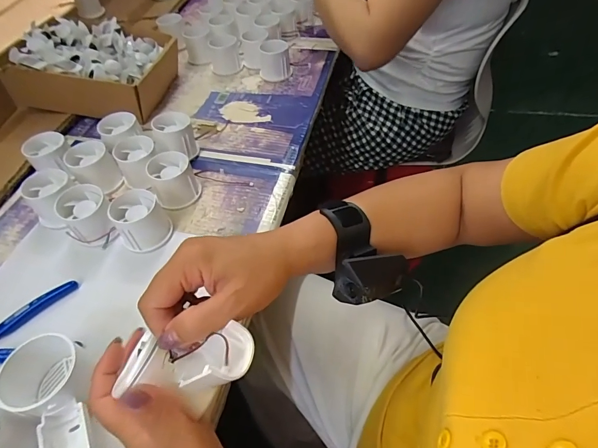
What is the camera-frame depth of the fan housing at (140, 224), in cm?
40.9
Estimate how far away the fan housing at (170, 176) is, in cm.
44.7
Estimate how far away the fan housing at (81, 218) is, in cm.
40.9
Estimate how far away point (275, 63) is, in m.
0.605
